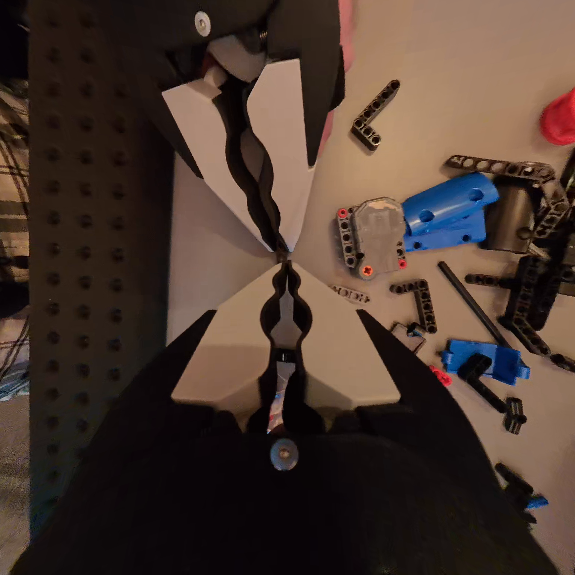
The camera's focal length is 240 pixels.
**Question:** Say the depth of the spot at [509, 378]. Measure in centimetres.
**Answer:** Approximately 16.1 centimetres.

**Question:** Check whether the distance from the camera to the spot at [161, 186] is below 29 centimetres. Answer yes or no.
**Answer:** Yes.

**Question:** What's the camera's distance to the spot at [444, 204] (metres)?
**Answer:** Somewhere near 0.154 metres.

